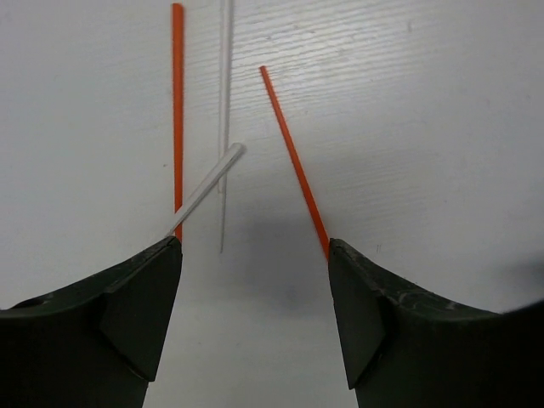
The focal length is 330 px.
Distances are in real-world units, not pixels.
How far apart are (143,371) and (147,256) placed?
1.45 inches

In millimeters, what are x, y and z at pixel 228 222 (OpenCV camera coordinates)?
(-29, 12, 258)

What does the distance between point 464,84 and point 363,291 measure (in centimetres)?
19.2

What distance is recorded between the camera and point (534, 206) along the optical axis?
231 millimetres

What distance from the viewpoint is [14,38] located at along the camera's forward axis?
239mm

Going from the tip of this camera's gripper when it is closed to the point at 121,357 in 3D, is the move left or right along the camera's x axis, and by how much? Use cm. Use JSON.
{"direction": "left", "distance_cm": 3.4}

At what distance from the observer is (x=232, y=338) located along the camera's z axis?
285mm

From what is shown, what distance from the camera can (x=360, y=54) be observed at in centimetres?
21.8

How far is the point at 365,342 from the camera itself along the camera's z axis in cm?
9.1

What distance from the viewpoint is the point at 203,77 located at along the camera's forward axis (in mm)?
232

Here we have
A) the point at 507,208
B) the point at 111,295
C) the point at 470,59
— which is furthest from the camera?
the point at 507,208

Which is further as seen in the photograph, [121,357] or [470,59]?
[470,59]

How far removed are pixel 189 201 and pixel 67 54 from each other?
0.449ft

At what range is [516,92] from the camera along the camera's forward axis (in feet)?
0.703

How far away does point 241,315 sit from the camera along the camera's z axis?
10.96 inches

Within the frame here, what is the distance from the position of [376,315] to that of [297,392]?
25.2 centimetres

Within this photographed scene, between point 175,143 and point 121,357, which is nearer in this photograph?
point 121,357

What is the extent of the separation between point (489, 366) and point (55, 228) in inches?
12.17

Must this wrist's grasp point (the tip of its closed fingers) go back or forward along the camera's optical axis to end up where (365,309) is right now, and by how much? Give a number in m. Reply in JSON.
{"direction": "back", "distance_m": 0.058}

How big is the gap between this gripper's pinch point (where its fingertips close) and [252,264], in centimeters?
11.9

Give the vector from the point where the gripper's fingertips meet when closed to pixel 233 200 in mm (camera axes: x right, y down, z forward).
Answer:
(-19, -22, 104)

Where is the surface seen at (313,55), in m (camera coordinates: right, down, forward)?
(0.032, -0.101, 0.221)

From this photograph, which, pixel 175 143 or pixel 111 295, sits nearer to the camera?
pixel 111 295

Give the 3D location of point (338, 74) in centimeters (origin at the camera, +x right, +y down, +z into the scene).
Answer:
(4.9, -8.9, 22.3)

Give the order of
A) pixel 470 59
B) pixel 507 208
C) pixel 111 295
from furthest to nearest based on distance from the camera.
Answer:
1. pixel 507 208
2. pixel 470 59
3. pixel 111 295

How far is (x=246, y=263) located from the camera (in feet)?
0.871

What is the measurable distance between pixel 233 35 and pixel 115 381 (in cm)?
21.2
